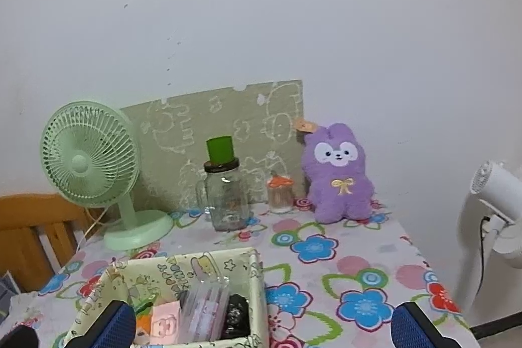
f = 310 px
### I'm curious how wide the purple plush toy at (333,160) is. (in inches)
Somewhere near 4.7 inches.

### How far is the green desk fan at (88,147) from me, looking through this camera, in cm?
47.6 centimetres from the camera.

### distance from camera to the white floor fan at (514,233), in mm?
Close to 545 millimetres.

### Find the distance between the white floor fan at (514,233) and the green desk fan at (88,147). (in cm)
Roughly 91.5 centimetres in a straight line.

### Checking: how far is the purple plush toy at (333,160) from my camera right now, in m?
That's 0.603 metres.

